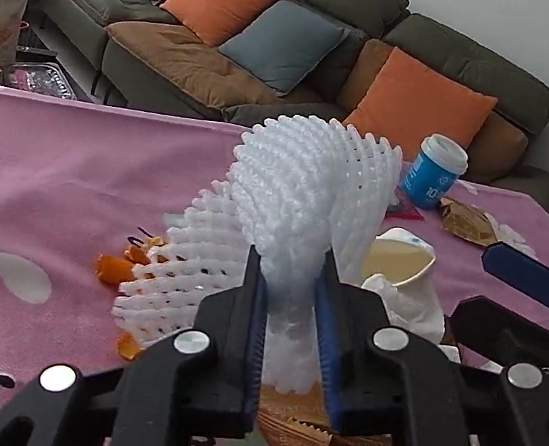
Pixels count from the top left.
Query: distance camera the surface at 493,70
Result: 131.5 cm
Query: So how far away from us is the surface at 32,427 in this picture?
Result: 6.1 cm
Query: So how far away from us is the surface at 151,382 in this picture?
Result: 7.0 cm
Query: How far back from the lens is the surface at 199,73?
Result: 131.0 cm
Query: What's the depth of the surface at 33,328 in this frame?
Result: 18.5 cm
Query: The surface at 505,320 or the surface at 54,147: which one is nearer the camera?
Result: the surface at 505,320
Query: What's the as-the-crow-flies distance from the surface at 54,147 to the surface at 32,427?
Result: 26.4 cm
